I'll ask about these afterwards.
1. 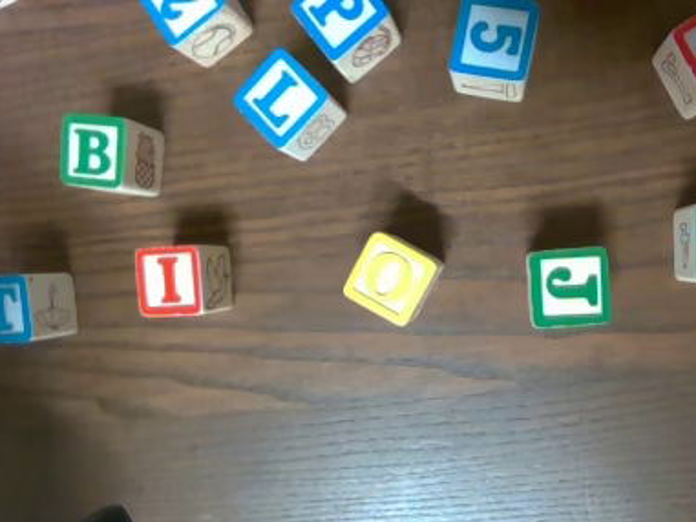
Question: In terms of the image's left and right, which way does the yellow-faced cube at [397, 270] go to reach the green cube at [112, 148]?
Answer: left

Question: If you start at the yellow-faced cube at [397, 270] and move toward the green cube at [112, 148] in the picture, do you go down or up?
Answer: up

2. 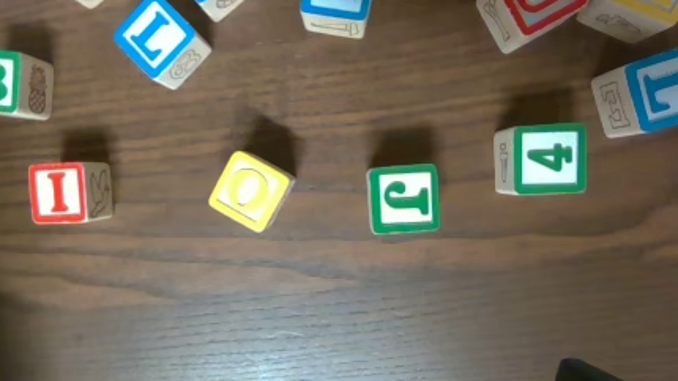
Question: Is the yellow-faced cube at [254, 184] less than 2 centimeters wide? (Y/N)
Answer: N.

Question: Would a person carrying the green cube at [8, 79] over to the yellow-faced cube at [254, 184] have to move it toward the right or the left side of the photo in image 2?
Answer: right

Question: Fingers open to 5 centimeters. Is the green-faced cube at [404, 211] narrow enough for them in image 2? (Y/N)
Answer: Y.

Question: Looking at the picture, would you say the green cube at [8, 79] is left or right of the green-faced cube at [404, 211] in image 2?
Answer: left

